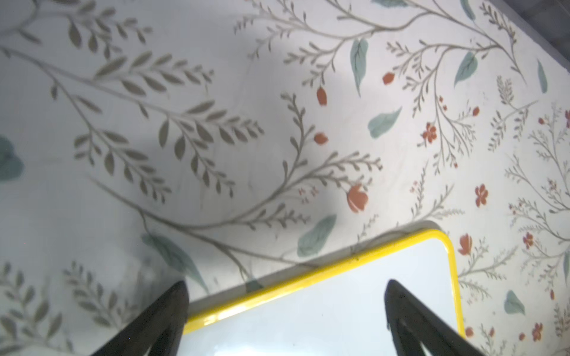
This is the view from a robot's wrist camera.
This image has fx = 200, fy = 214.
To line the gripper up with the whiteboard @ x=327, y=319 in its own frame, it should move 26 mm to the right and 38 mm down.
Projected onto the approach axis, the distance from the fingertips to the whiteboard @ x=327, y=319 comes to 9 mm.
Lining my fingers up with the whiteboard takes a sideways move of 26 mm to the right.
